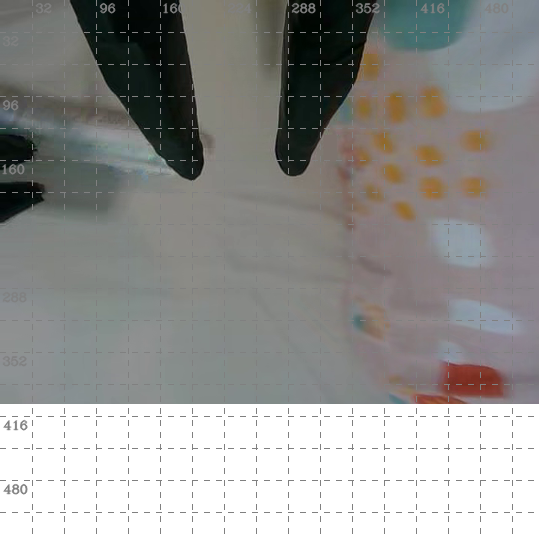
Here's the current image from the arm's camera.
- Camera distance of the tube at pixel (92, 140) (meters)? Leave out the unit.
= 0.234
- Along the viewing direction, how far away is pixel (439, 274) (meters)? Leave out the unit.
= 0.240
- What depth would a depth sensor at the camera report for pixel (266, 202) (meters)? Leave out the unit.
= 0.305
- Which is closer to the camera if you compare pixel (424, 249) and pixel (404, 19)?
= pixel (404, 19)
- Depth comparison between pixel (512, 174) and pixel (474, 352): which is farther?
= pixel (474, 352)
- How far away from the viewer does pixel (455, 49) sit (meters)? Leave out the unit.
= 0.156
